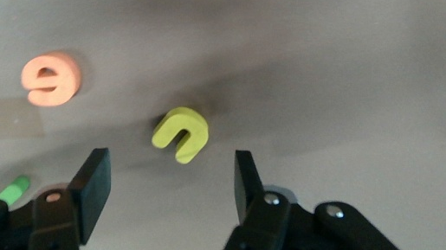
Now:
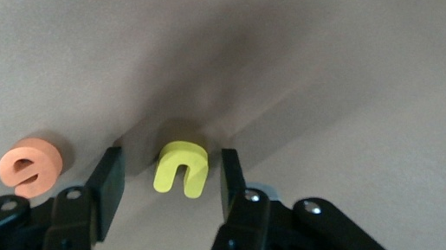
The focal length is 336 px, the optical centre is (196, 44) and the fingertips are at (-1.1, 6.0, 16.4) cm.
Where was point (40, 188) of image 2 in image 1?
[53, 100]
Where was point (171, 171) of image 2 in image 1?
[173, 132]
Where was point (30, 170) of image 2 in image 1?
[51, 81]
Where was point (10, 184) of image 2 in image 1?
[29, 86]
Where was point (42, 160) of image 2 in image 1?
[65, 76]
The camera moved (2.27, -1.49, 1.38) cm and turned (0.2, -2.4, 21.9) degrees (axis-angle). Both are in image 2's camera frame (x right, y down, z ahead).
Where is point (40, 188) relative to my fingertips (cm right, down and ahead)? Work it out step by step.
In image 1: (53, 100)
Lens distortion: small
Without the rotation = (53, 100) rotated by (-0.2, 2.4, -21.9) degrees = (100, 146)
Disparity in x = 100 - 40 = 60 px
Pixels from centre = 100 - 196 = -96 px
Depth = (focal length * move right - pixels from centre * move ahead) / disparity = (336 * 2.27 - (-96) * 1.38) / 60 = (762.72 - (-132.48)) / 60 = 895.2 / 60 = 14.9 cm
Right of the camera = (x - centre x) * depth / focal length = (40 - 196) * 14.9 / 336 = -6.9 cm
Down from the camera = (y - centre y) * depth / focal length = (188 - 44) * 14.9 / 336 = 6.4 cm
From the fingertips = (right, down, depth) - fingertips = (-6.9, 6.4, 14.9) - (-1.1, 6.0, 16.4) = (-5.8, 0.4, -1.5) cm
Would closing now pinch that exact spot? no
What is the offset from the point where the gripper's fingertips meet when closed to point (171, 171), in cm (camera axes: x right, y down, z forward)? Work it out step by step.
In image 1: (173, 132)
Lens distortion: small
Without the rotation = (173, 132) rotated by (-0.2, 2.4, -21.9) degrees = (221, 133)
Disparity in x = 221 - 171 = 50 px
Pixels from centre = 221 - 196 = 25 px
Depth = (focal length * move right - pixels from centre * move ahead) / disparity = (336 * 2.27 - 25 * 1.38) / 50 = (762.72 - 34.5) / 50 = 728.22 / 50 = 14.6 cm
Right of the camera = (x - centre x) * depth / focal length = (171 - 196) * 14.6 / 336 = -1.1 cm
Down from the camera = (y - centre y) * depth / focal length = (171 - 44) * 14.6 / 336 = 5.5 cm
From the fingertips = (right, down, depth) - fingertips = (-1.1, 5.5, 14.6) - (-1.1, 6.0, 16.4) = (0.0, -0.5, -1.8) cm
Would closing now pinch that exact spot? yes
